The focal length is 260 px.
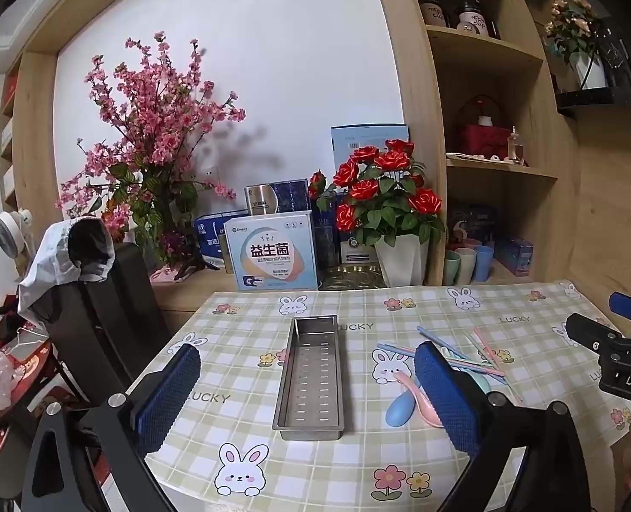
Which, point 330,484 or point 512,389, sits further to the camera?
point 512,389

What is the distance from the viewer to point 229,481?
0.240 m

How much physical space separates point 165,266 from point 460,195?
130.4 centimetres

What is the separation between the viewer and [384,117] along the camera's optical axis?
0.872m

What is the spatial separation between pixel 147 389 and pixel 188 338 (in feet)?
1.914

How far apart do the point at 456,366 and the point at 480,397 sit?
1.377 ft

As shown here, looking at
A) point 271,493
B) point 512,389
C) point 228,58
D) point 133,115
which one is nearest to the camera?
point 271,493

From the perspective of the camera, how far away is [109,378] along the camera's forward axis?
0.565m

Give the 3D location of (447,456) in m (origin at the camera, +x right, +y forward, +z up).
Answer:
(0.184, 0.247, -0.267)

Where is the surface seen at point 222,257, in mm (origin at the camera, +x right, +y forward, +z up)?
(-365, 996, -2)

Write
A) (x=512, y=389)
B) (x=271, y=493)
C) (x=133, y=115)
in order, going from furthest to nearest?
(x=133, y=115), (x=512, y=389), (x=271, y=493)

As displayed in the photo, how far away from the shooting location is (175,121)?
2.376ft

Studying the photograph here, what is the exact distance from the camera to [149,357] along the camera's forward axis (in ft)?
2.299

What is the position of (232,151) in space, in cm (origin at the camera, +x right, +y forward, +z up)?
(-33.6, 99.1, 43.4)

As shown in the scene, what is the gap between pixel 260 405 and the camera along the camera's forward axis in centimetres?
38.0

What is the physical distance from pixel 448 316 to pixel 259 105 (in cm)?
98.0

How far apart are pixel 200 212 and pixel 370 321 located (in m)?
0.895

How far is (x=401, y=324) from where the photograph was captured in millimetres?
557

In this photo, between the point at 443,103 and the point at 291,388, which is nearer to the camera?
the point at 291,388

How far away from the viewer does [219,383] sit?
0.428 meters

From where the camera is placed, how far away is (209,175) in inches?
40.80

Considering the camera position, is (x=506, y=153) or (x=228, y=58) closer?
(x=506, y=153)

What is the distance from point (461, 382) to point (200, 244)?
1121 millimetres
